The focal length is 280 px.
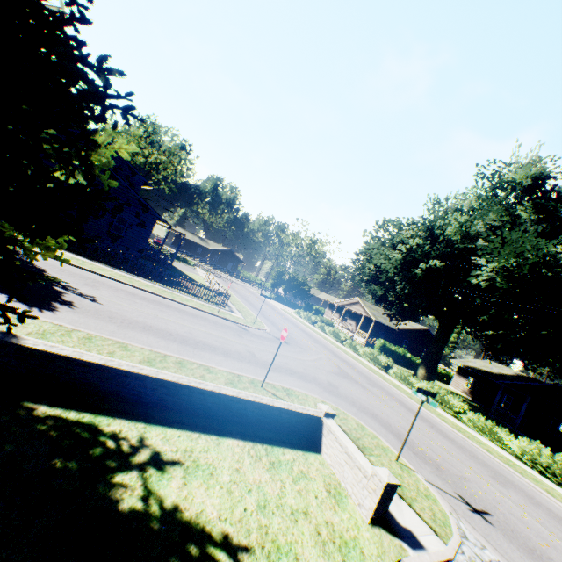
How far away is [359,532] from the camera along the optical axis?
18.0ft

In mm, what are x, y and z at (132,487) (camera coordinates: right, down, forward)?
(-2295, 3188, 4332)

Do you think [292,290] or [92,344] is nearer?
[92,344]

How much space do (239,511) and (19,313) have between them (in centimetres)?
531

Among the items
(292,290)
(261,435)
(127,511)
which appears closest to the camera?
(127,511)

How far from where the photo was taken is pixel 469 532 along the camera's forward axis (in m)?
7.06

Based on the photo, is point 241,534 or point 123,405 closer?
point 241,534

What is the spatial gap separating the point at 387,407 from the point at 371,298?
17291 mm

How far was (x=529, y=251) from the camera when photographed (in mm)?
16703

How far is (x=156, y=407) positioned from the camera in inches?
249

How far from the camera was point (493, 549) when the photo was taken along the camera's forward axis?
6.82 m

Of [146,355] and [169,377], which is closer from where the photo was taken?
[169,377]

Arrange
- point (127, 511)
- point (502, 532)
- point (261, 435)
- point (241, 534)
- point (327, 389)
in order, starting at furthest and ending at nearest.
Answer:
1. point (327, 389)
2. point (502, 532)
3. point (261, 435)
4. point (241, 534)
5. point (127, 511)

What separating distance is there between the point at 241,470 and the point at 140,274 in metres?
17.5

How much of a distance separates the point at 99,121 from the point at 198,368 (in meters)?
7.32

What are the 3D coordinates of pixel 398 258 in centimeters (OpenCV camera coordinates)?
(1041, -199, 2495)

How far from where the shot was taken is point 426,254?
77.9ft

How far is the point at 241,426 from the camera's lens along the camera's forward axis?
711 centimetres

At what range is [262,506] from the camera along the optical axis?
507cm

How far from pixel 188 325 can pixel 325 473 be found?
946cm

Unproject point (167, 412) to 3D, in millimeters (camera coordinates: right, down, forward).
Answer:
(-2567, 2964, 6344)

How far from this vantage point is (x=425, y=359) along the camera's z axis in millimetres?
28594

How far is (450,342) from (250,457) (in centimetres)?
8768
